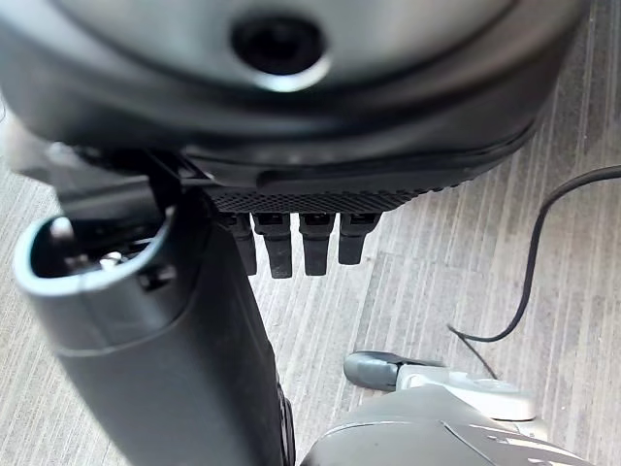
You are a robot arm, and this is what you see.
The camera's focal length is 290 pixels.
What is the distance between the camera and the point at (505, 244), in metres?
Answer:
0.581 m
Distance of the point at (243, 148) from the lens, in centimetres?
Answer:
5.3 cm
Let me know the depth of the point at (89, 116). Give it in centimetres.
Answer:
4.5 cm
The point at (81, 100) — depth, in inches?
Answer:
1.7 in
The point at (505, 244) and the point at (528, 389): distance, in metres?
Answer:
0.270 m
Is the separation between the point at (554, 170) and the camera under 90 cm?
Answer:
yep
